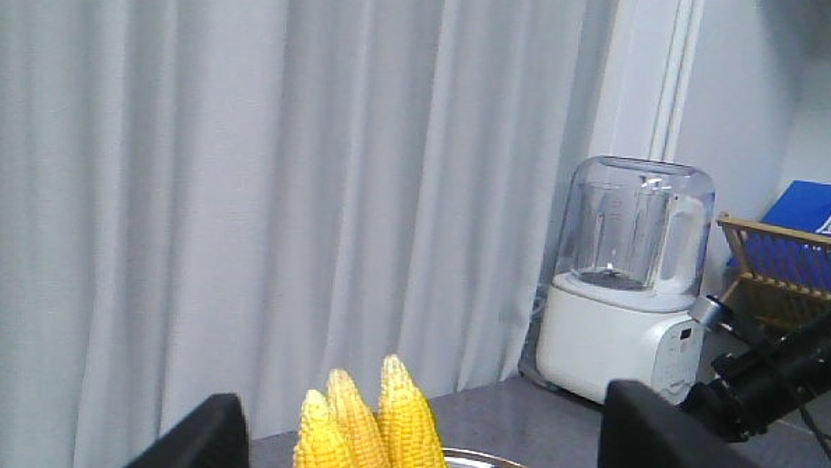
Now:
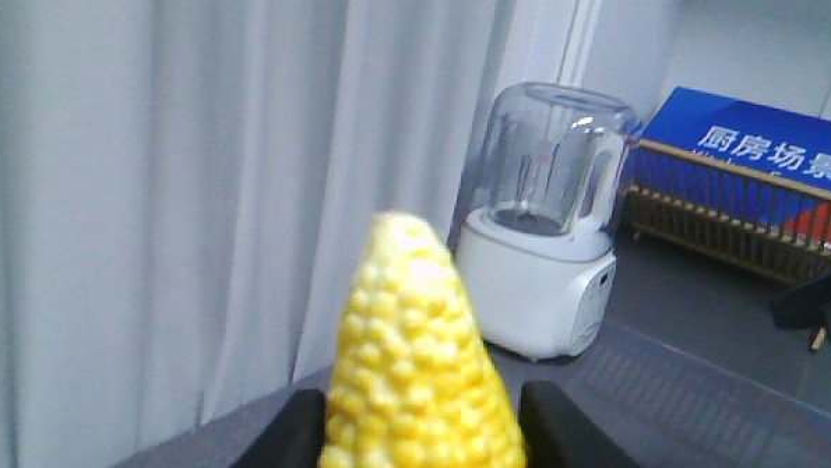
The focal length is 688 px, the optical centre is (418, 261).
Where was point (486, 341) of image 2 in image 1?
[575, 393]
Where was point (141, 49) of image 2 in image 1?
[273, 107]
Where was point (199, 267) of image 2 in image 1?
[310, 285]
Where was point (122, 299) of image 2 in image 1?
[248, 296]
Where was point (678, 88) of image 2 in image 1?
[795, 182]
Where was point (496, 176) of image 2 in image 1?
[579, 243]
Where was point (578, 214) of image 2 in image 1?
[661, 273]
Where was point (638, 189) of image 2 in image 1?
[752, 275]
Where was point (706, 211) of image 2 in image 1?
[822, 294]
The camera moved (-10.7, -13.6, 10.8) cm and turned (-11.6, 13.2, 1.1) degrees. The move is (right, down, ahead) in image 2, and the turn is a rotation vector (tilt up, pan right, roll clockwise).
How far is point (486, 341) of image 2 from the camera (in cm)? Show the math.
In image 1: (575, 393)
Lens distortion: small
Without the rotation = (575, 393) rotated by (11.6, -13.2, -1.1) degrees = (413, 249)
Parallax in y = 249 − 341 = -92 px
Pixels from centre = 249 − 261 = -12 px
Depth = (focal length × move down − pixels from centre × move ahead) ÷ parallax = (688 × (-13.6) − (-12) × 10.8) ÷ (-92) = (-9356.8 − (-129.6)) ÷ (-92) = -9227.2 ÷ (-92) = 100.3 cm
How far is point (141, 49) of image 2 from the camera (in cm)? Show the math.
In image 1: (273, 107)
Lens distortion: small
Without the rotation = (273, 107) rotated by (11.6, -13.2, -1.1) degrees = (72, -65)
Parallax in y = -65 − 49 = -114 px
Pixels from centre = -65 − 261 = -326 px
Depth = (focal length × move down − pixels from centre × move ahead) ÷ parallax = (688 × (-13.6) − (-326) × 10.8) ÷ (-114) = (-9356.8 − (-3520.8)) ÷ (-114) = -5836 ÷ (-114) = 51.2 cm
